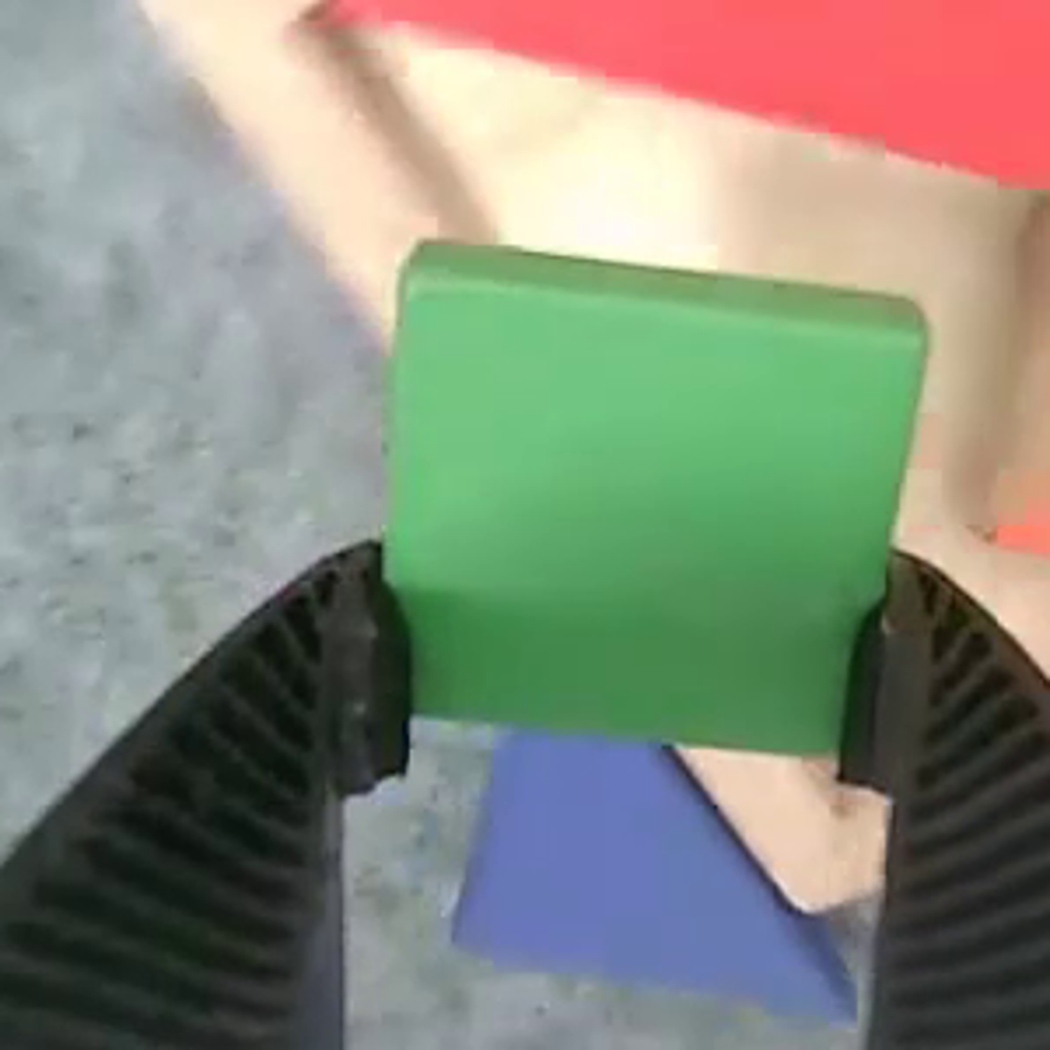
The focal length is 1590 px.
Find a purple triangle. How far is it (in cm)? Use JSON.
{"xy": [610, 873], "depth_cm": 18.2}
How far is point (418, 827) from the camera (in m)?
0.188
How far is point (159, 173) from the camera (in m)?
0.158
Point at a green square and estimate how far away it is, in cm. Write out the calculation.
Position in the image: (649, 463)
Edge pixels: (389, 474), (890, 530)
Size in the image = sqrt((890 - 389)**2 + (530 - 474)**2) = 504 px
Physical size ~ 3.7 cm
Depth = focal length * physical size / size in the image = 1590 * 3.7 / 504 = 11.7 cm
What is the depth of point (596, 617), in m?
0.119
